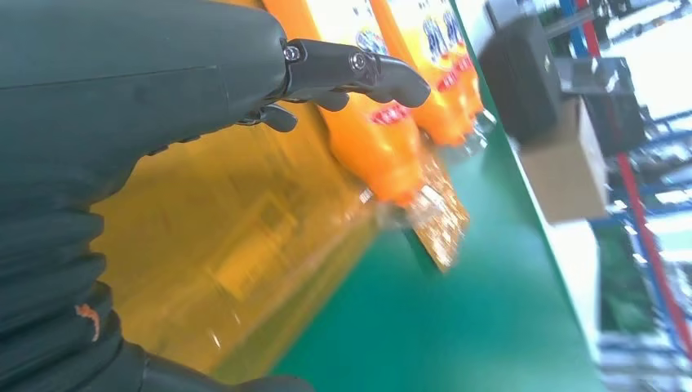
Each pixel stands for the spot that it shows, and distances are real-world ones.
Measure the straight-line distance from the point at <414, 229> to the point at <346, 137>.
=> Straight line: 15.5 centimeters.
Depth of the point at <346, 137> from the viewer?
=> Estimated at 31.2 centimeters.
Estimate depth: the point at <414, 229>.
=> About 41.1 centimeters from the camera.
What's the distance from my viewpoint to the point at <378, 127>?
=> 31.0 centimeters from the camera.
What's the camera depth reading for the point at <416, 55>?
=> The point at <416, 55> sits about 38.7 centimeters away.
